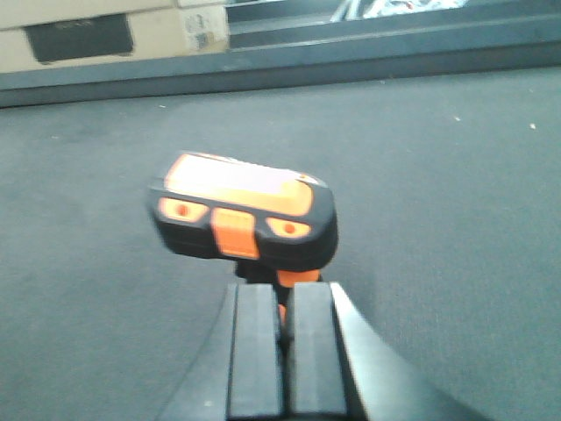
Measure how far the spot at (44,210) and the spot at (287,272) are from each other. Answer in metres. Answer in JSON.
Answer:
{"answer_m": 0.482}
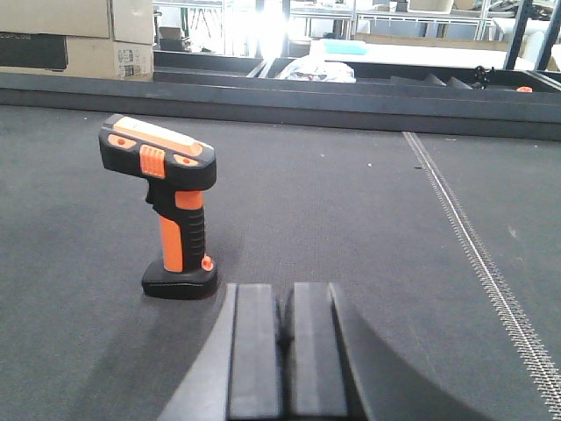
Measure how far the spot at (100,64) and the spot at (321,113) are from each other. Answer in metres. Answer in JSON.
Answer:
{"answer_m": 0.517}
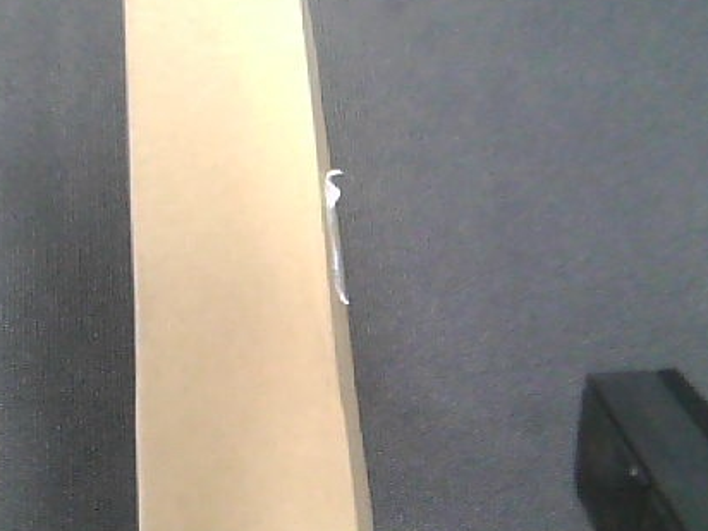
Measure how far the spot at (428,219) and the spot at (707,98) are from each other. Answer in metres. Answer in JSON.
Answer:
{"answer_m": 0.145}
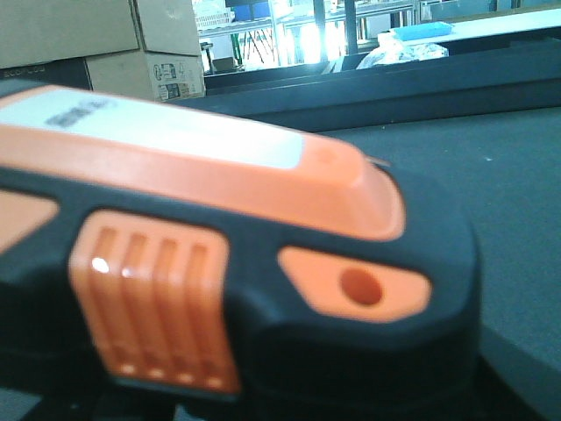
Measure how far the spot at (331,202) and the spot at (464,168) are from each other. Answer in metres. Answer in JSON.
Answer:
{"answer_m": 0.471}
